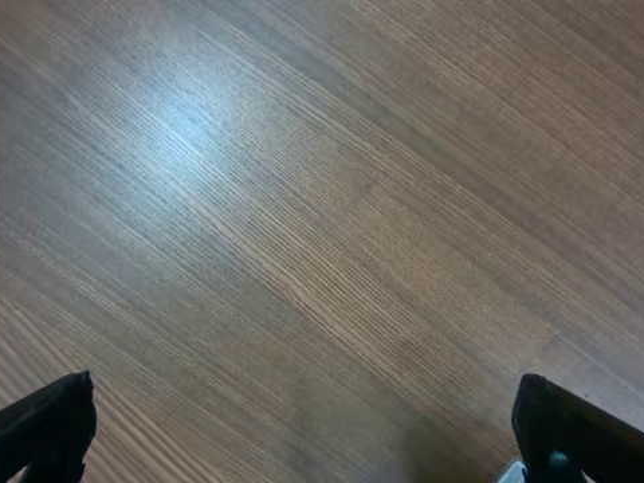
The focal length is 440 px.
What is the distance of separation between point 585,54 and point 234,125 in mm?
264

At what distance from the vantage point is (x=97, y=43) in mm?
299

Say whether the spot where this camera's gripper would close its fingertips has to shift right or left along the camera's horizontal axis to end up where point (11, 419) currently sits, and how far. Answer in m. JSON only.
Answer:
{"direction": "left", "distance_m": 0.047}

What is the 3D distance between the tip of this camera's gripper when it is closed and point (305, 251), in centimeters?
20.8

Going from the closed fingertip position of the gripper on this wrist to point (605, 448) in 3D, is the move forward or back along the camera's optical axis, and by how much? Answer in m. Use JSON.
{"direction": "back", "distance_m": 0.027}

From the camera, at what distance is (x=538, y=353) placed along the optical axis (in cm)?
31.0

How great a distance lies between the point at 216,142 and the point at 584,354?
299mm

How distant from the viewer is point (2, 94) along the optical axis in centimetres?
29.2

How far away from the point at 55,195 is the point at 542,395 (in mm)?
310

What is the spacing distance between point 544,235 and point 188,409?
0.276 m

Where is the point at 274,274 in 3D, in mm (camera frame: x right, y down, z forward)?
(-33, 23, 299)

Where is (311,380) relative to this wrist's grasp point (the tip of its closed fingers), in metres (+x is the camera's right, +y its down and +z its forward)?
(-0.003, 0.061, 0.201)

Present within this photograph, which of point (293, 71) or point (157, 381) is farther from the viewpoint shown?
point (293, 71)

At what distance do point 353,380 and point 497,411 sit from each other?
10.3 cm

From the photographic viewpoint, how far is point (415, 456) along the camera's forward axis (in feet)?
0.979

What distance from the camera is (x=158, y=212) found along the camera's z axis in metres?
0.295

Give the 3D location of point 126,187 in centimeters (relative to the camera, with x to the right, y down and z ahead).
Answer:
(-13.4, -3.7, 29.4)

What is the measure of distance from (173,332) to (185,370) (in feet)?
0.090

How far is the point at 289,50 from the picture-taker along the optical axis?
0.310 metres

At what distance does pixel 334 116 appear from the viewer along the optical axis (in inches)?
12.17

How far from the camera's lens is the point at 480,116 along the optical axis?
0.317m

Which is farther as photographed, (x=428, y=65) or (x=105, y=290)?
(x=428, y=65)

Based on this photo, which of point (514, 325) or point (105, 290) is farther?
point (514, 325)

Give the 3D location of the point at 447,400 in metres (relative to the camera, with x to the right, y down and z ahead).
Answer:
(0.086, 0.110, 0.303)

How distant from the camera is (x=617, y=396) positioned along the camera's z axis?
31.2 centimetres
